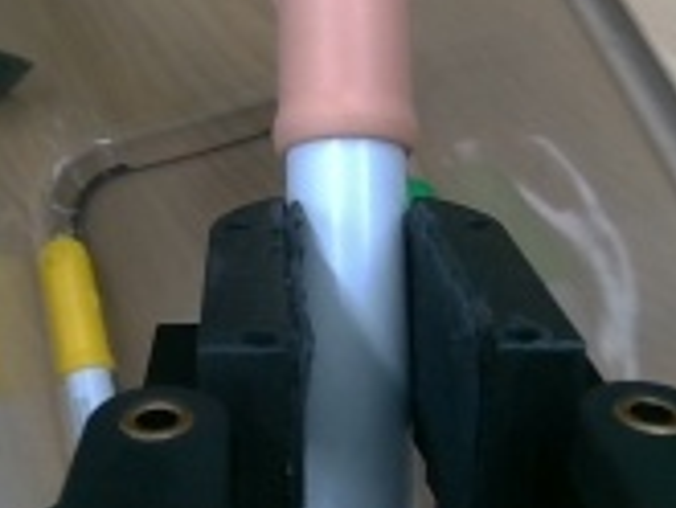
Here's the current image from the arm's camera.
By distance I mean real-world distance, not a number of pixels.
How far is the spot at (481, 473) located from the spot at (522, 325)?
Estimated: 0.5 in.
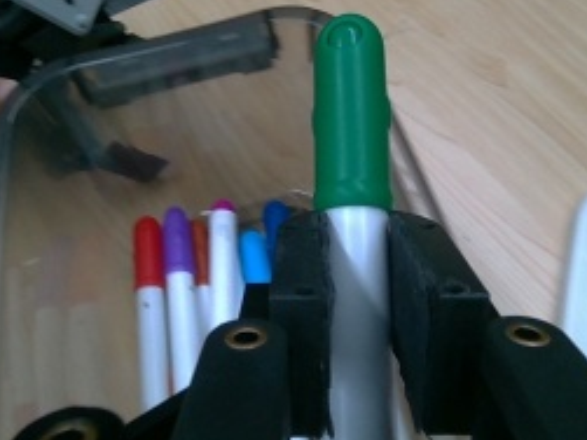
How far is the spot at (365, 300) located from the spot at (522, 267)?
Estimated: 9.4 in.
